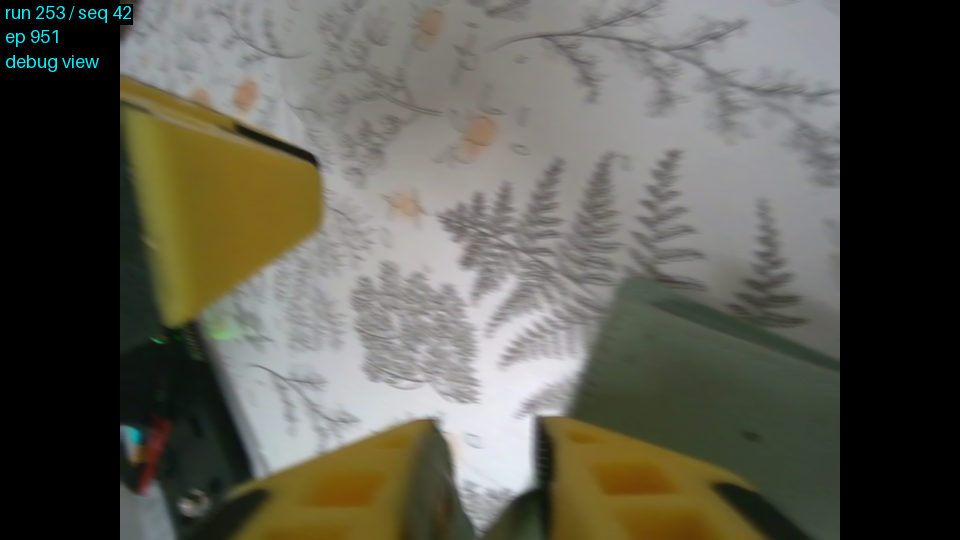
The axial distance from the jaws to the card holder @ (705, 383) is 2.8cm.
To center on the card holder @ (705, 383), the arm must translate right.
